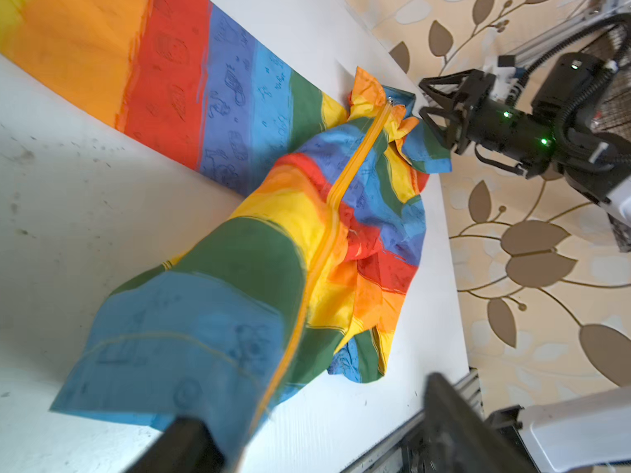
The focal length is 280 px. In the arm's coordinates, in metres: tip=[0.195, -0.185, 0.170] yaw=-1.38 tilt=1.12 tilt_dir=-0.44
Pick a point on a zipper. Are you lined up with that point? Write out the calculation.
Zipper: at (340, 186)
Going straight down, the gripper lands at: (144, 367)
Error right in the picture ≈ 0.141 m
Error up in the picture ≈ 0.168 m
Picture right, in the arm's axes = (cos(yaw), sin(yaw)) = (cos(-1.38), sin(-1.38)) = (0.190, -0.982)
Picture up, in the arm's axes = (-sin(yaw), cos(yaw)) = (0.982, 0.190)
Move = error right · picture right + error up · picture up = 0.141 · (0.190, -0.982) + 0.168 · (0.982, 0.190) = (0.192, -0.107) m
Goal = tip + move = (0.195, -0.185) + (0.192, -0.107) = (0.387, -0.292) m
Length of the move = √(0.192² + (-0.107)²) = 0.220 m
Lined up (within 0.02 m)? 0.220 ≥ 0.02, so no
